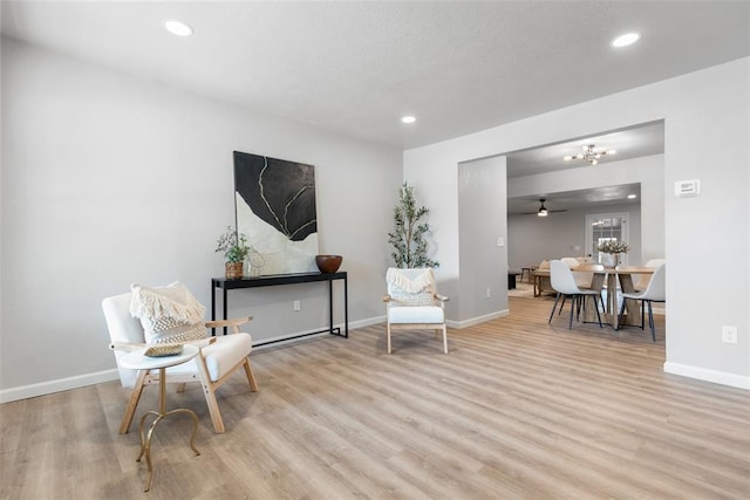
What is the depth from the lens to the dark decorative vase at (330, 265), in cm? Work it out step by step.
Edges: (314, 261), (342, 261)
Actual size across the line of sight ≈ 31.1 cm
Size in the image = 342 - 314 = 28 px
Focal length ≈ 360 px
Distance = focal length * actual size / size in the image = 360 * 31.1 / 28 = 399.9 cm
